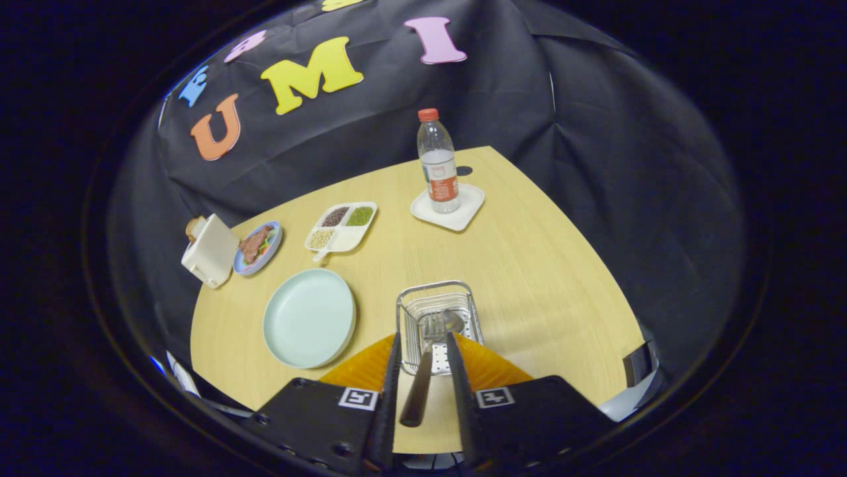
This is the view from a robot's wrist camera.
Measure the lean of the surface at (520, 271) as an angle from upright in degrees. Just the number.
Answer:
90
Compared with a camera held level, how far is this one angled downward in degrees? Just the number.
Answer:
46
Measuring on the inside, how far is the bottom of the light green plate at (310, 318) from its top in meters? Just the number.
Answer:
0.02
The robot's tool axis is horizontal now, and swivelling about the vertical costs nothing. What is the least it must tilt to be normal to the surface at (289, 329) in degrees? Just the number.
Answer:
85
